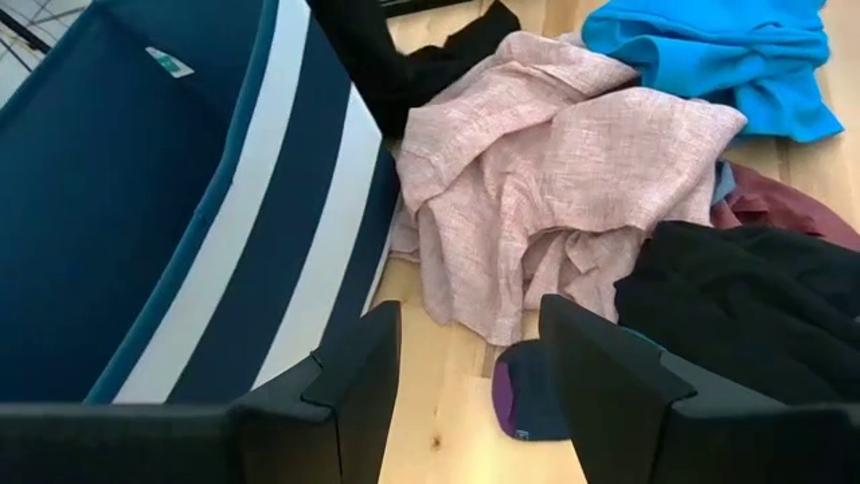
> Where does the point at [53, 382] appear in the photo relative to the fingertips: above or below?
Below.
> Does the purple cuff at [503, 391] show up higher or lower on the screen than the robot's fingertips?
Lower.
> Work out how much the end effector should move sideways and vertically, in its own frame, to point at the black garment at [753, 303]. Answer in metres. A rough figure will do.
0.18 metres to the right, 0.06 metres down.
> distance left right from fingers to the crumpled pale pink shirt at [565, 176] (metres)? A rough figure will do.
0.10 metres to the right.
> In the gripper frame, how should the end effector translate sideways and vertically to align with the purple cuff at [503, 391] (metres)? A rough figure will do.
0.05 metres to the right, 0.18 metres down.
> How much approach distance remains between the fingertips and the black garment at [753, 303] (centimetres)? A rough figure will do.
Approximately 13 centimetres.
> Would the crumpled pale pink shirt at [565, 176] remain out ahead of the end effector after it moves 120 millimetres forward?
Yes.
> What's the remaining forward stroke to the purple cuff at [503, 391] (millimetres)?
Approximately 201 millimetres.
